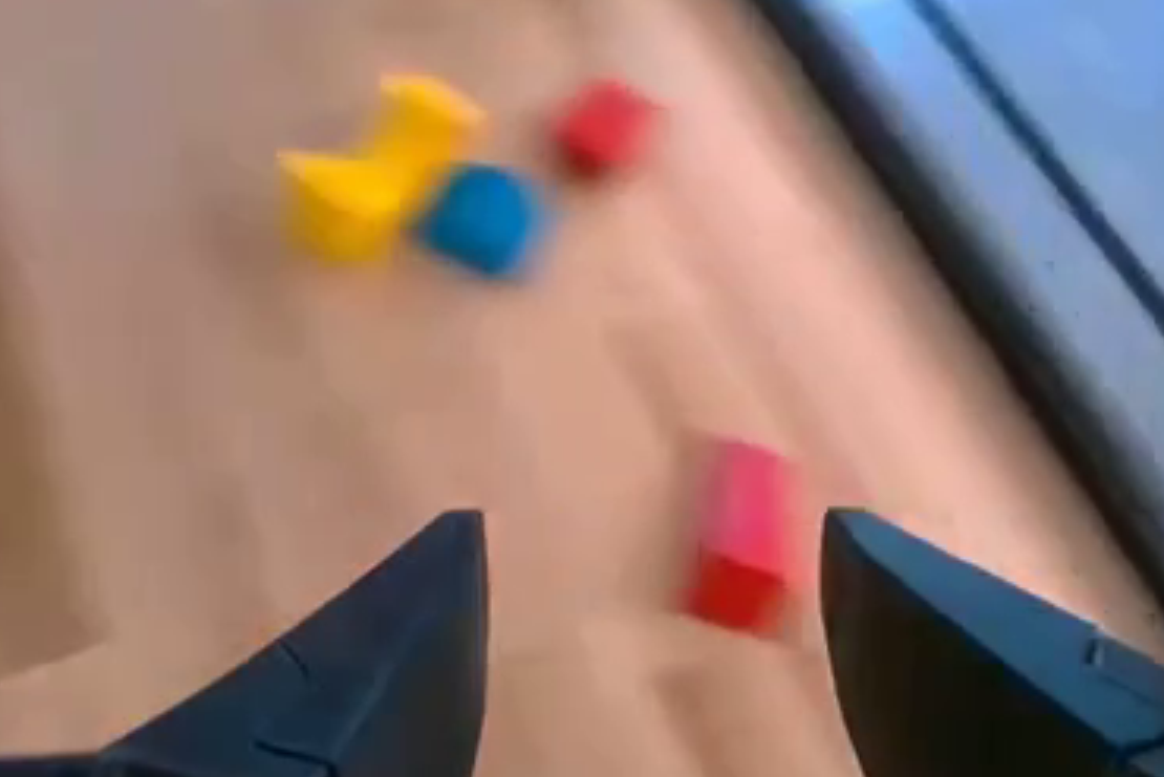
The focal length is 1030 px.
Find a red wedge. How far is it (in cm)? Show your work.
Location: (737, 533)
Endpoints: (696, 531), (795, 546)
Apparent size = sqrt((795 - 696)^2 + (546 - 531)^2) = 100 px
True size ≈ 3.0 cm
Distance = focal length * true size / apparent size = 1030 * 3.0 / 100 = 30.9 cm
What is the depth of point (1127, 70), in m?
2.100
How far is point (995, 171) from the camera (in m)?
1.822
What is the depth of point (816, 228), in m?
0.406
